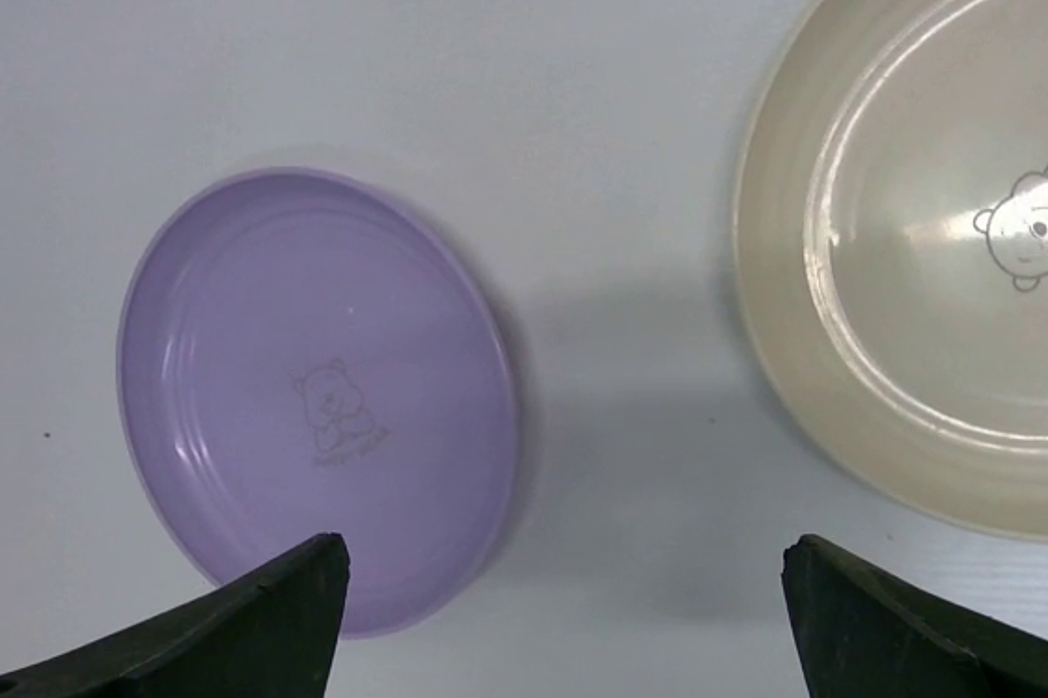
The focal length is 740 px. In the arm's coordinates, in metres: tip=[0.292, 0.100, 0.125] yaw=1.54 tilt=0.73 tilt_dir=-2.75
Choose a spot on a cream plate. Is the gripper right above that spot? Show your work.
Cream plate: at (946, 226)
Where the gripper would land: (693, 429)
Error right in the image ≈ 0.081 m
Error up in the image ≈ 0.073 m
Image right, in the arm's axes = (cos(yaw), sin(yaw)) = (cos(1.54), sin(1.54)) = (0.031, 1.000)
Image up, in the arm's axes = (-sin(yaw), cos(yaw)) = (-1.000, 0.031)
Move = error right × image right + error up × image up = 0.081 × (0.031, 1.000) + 0.073 × (-1.000, 0.031) = (-0.070, 0.083) m
Target = tip + move = (0.292, 0.100) + (-0.070, 0.083) = (0.222, 0.183) m
Length of the move = √((-0.070)² + 0.083²) = 0.109 m
Lined up (within 0.02 m)? 0.109 ≥ 0.02, so no
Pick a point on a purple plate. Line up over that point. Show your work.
Purple plate: at (316, 381)
Where the gripper would land: (693, 429)
Error right in the image ≈ -0.168 m
Error up in the image ≈ 0.014 m
Image right, in the arm's axes = (cos(yaw), sin(yaw)) = (cos(1.54), sin(1.54)) = (0.031, 1.000)
Image up, in the arm's axes = (-sin(yaw), cos(yaw)) = (-1.000, 0.031)
Move = error right × image right + error up × image up = -0.168 × (0.031, 1.000) + 0.014 × (-1.000, 0.031) = (-0.019, -0.168) m
Target = tip + move = (0.292, 0.100) + (-0.019, -0.168) = (0.273, -0.068) m
Length of the move = √((-0.019)² + (-0.168)²) = 0.169 m
Lined up before moving (within 0.02 m)? 0.169 ≥ 0.02, so no
